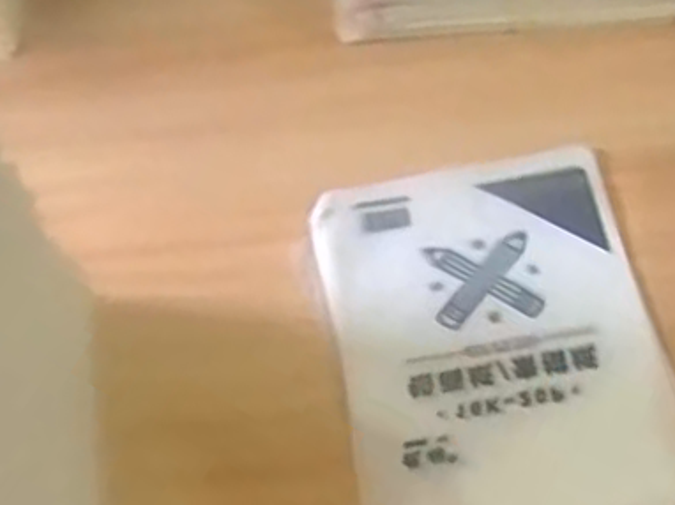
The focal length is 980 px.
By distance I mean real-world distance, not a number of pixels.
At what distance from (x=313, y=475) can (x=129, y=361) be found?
13.7 centimetres

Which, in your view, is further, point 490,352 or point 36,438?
point 490,352

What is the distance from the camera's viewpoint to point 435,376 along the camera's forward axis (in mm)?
627

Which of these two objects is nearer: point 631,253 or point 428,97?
point 631,253

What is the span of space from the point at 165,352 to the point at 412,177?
223mm

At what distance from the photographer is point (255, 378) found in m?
0.640

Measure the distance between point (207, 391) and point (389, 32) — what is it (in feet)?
1.136

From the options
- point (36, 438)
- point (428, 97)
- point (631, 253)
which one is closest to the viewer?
point (36, 438)

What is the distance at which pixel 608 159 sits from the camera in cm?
71.6

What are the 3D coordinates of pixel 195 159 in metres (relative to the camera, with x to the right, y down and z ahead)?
(-0.107, -0.071, 0.793)

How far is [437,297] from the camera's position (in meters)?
0.665

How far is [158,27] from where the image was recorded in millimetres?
886

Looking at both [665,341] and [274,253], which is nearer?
[665,341]

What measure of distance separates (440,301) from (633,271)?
133mm

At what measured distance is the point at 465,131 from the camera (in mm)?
778

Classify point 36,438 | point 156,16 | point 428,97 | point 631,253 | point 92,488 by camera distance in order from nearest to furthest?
point 36,438, point 92,488, point 631,253, point 428,97, point 156,16

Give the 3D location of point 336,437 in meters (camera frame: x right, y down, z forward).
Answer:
(0.000, 0.116, 0.619)

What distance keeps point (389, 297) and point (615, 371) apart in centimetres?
16.1

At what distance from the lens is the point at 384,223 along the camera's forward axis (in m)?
0.713

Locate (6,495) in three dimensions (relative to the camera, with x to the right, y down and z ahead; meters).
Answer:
(-0.147, 0.110, 0.463)

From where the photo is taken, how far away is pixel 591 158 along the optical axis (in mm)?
715

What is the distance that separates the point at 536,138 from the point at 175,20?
334 millimetres

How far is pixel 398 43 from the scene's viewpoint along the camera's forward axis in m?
0.820
